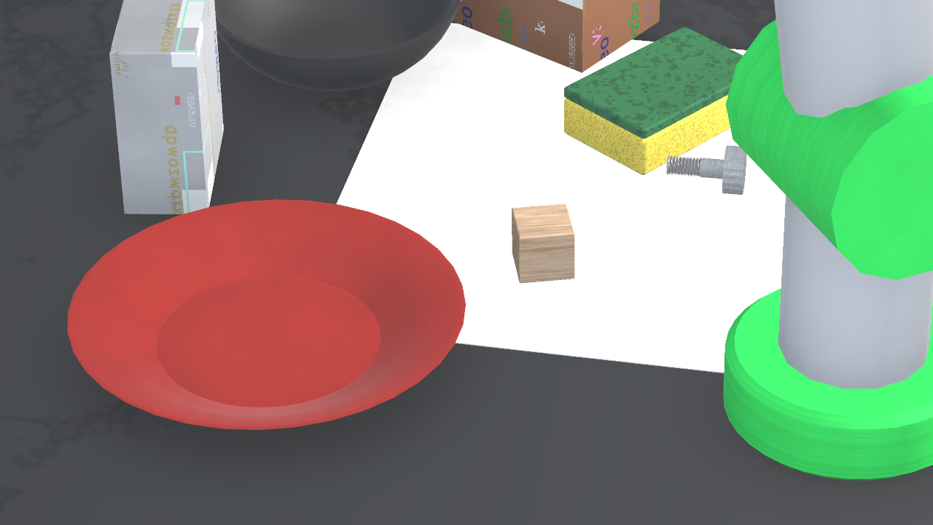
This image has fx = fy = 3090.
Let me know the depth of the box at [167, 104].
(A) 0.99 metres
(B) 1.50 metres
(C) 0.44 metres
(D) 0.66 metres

(B) 1.50 metres

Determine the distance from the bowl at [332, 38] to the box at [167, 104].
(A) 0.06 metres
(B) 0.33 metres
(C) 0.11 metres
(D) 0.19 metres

(D) 0.19 metres

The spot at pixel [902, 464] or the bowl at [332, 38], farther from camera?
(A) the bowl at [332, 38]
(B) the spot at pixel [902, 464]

(A) the bowl at [332, 38]

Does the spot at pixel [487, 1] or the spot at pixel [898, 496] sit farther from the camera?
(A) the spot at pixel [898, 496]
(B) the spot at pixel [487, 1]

(B) the spot at pixel [487, 1]

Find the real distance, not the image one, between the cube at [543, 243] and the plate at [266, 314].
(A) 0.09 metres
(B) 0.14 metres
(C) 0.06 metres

(B) 0.14 metres

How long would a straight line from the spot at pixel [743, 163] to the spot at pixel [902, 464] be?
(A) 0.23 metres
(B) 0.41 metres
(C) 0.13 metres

(A) 0.23 metres

